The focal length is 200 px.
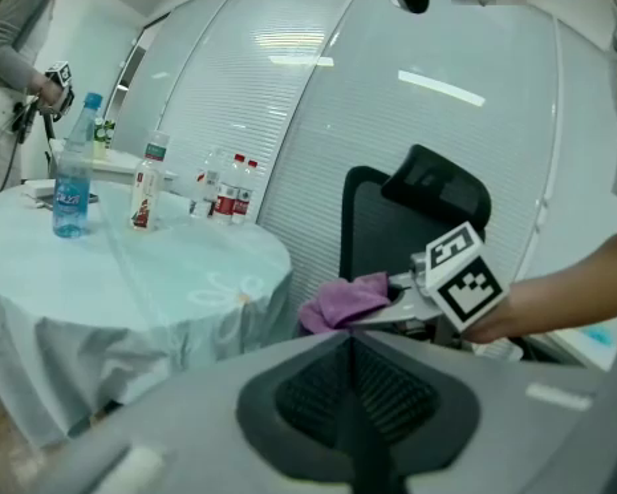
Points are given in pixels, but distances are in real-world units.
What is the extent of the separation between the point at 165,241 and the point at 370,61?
3.290 ft

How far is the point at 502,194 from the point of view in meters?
0.53

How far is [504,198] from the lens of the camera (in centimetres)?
53.0

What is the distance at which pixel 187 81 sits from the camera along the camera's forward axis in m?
1.05

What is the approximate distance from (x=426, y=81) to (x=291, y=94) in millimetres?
600

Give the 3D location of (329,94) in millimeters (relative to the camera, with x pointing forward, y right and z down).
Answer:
(726, 73, -657)

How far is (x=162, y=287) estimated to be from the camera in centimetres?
26.2

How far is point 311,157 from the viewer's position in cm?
79.1

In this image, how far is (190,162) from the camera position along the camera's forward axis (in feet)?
3.46

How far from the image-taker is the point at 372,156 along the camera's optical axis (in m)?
0.70

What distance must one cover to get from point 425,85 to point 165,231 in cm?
102.2

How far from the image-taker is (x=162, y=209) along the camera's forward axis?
569 millimetres

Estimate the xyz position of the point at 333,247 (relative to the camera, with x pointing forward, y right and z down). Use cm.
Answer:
(80.0, 10.1, 0.3)

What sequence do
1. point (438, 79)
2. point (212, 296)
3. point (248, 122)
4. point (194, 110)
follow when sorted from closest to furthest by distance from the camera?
point (212, 296) → point (438, 79) → point (248, 122) → point (194, 110)

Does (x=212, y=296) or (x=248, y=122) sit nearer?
(x=212, y=296)

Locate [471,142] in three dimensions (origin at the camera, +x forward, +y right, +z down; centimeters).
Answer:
(54.9, 61.3, -40.0)

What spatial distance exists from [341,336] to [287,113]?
961mm

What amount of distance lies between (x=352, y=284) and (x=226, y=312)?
18.0 cm

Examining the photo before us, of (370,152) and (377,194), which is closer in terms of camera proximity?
(377,194)

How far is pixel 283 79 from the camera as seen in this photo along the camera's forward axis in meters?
0.79

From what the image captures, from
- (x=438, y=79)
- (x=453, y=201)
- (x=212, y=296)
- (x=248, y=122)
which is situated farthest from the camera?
(x=248, y=122)

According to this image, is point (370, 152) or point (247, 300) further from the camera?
point (370, 152)

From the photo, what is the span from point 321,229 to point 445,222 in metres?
0.47
